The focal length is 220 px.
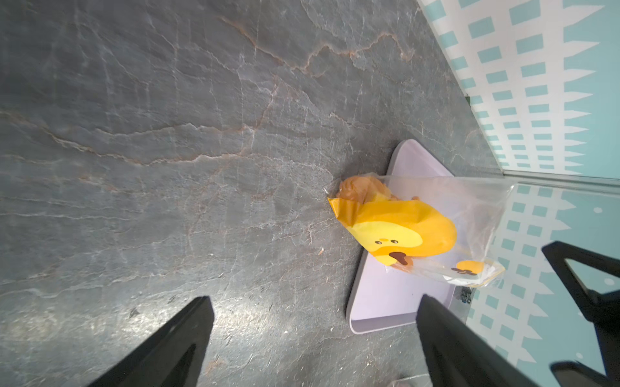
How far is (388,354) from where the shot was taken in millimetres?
393

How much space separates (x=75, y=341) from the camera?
0.444 feet

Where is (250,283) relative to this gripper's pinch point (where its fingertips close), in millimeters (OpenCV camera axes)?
(-58, 33, 108)

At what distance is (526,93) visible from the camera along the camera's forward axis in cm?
42.2

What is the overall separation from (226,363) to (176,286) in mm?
93

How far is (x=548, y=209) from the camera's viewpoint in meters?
0.661

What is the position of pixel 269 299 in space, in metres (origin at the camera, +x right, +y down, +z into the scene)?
(-0.043, 0.106, 0.219)

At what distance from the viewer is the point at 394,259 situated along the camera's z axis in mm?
238

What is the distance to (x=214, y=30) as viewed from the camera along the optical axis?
0.505 feet

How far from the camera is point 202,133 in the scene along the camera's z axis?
0.525ft

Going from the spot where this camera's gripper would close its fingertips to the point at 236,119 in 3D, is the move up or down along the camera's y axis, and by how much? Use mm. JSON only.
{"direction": "up", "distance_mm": 102}

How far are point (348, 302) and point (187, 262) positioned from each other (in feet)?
0.699

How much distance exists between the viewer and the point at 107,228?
13.6 centimetres

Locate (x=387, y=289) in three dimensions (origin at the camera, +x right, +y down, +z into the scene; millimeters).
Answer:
(122, 155, 352)

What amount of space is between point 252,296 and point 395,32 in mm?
327

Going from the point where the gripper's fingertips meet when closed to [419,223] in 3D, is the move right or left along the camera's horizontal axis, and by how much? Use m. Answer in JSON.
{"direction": "right", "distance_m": 0.092}

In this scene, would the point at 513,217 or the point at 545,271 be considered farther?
the point at 513,217

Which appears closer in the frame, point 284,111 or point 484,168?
point 284,111

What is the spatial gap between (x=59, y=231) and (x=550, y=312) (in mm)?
979

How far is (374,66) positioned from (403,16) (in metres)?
0.082

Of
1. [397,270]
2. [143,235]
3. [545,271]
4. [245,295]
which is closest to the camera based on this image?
[143,235]

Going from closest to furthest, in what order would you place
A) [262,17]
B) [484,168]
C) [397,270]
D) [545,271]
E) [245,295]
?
[262,17], [245,295], [397,270], [484,168], [545,271]

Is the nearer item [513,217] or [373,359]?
[373,359]

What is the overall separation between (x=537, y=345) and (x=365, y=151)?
785 mm

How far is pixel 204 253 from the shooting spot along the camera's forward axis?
174mm

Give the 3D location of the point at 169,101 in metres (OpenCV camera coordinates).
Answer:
(-0.096, -0.054, 0.145)

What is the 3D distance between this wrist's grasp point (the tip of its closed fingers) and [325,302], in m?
0.193
